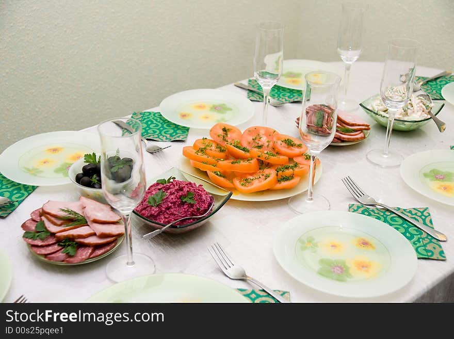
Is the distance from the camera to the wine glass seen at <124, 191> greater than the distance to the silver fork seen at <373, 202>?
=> No
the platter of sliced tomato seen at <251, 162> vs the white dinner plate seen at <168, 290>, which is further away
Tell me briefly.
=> The platter of sliced tomato, it's more distant.
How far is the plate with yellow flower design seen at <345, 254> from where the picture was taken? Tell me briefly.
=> Looks like 108.8 cm.
